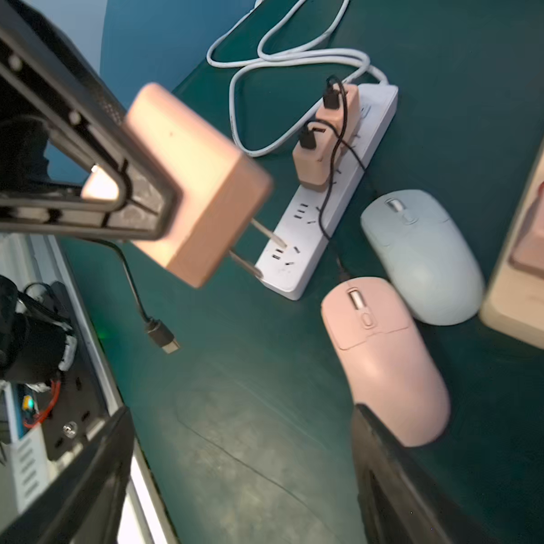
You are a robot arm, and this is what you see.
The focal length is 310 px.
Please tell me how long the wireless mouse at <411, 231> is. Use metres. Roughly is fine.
Roughly 0.11 m at its longest.

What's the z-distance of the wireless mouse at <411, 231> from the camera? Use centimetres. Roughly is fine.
Maybe 24 cm.

